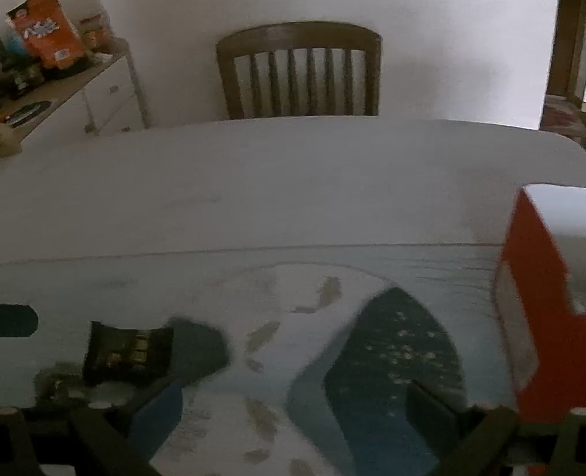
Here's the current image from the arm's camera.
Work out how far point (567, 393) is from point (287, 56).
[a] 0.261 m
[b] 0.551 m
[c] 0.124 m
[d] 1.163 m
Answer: [d]
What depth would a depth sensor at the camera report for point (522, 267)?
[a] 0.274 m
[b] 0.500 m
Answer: [a]
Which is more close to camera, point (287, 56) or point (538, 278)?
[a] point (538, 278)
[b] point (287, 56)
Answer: [a]
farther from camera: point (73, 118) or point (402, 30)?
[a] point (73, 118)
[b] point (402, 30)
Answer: [b]
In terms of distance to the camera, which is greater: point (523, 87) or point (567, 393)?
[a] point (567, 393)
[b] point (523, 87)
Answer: [b]
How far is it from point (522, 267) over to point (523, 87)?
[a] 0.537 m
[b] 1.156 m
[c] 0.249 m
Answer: [b]
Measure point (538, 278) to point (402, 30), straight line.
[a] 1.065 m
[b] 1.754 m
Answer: [a]
